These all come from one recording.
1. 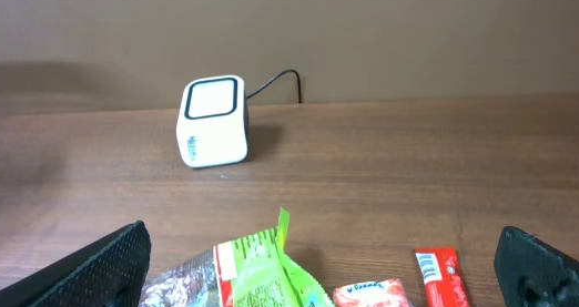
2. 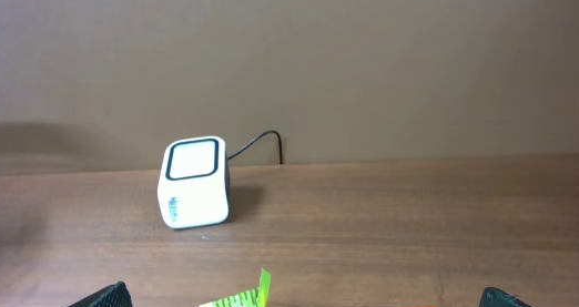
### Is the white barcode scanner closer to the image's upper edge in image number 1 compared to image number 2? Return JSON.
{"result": "yes"}

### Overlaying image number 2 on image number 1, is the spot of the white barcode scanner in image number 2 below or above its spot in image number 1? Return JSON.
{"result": "below"}

